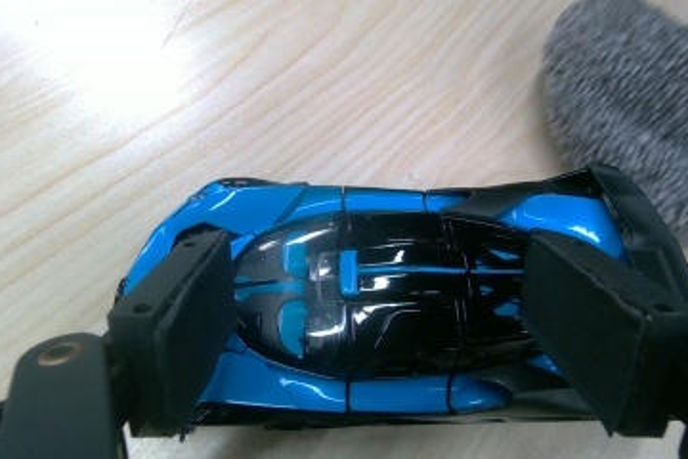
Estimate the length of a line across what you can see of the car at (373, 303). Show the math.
True span ≈ 6.3 cm
Edge pixels: (370, 187), (378, 422)
Span in the image = √((378 - 370)² + (422 - 187)²) = 235 px
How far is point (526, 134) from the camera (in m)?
0.170
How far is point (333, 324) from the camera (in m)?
0.098
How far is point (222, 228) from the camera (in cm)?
11.1
